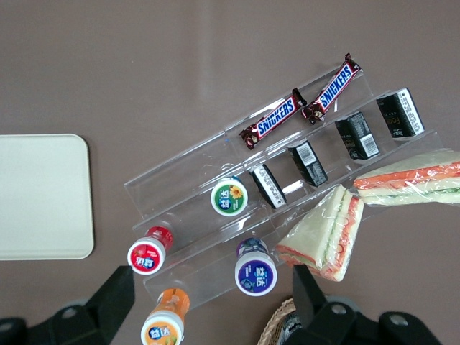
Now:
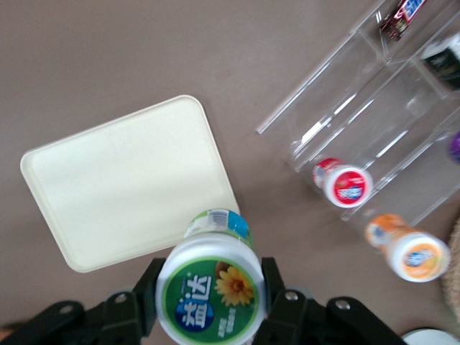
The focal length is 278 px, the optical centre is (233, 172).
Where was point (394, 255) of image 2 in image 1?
[144, 324]
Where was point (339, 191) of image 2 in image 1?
[135, 257]
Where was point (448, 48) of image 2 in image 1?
[253, 172]
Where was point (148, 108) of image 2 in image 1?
[43, 134]
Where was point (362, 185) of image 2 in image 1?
[155, 258]
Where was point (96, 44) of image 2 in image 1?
[16, 68]
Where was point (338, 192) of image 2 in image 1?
[135, 258]
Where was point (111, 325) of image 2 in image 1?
on the gripper
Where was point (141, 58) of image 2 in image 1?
[51, 92]
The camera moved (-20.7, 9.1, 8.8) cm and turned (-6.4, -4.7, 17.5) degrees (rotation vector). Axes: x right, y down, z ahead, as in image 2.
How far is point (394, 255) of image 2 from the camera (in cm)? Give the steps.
In image 1: (144, 324)
Lens distortion: small
With the camera's turn undone = (144, 324) rotated by (6.4, 4.7, -17.5) degrees = (214, 299)
Disparity in x = 214 − 394 = -180 px
Pixels from centre = 214 − 233 = -19 px
Depth = (focal length × move right − pixels from centre × move ahead) / disparity = (278 × (-20.7) − (-19) × 8.8) / (-180) = (-5754.6 − (-167.2)) / (-180) = -5587.4 / (-180) = 31.0 cm
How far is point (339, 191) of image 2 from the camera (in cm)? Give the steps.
In image 1: (135, 257)
Lens distortion: small
With the camera's turn undone = (135, 257) rotated by (6.4, 4.7, -17.5) degrees = (186, 244)
Disparity in x = 186 − 339 = -153 px
Pixels from centre = 186 − 233 = -47 px
Depth = (focal length × move right − pixels from centre × move ahead) / disparity = (278 × (-20.7) − (-47) × 8.8) / (-153) = (-5754.6 − (-413.6)) / (-153) = -5341 / (-153) = 34.9 cm
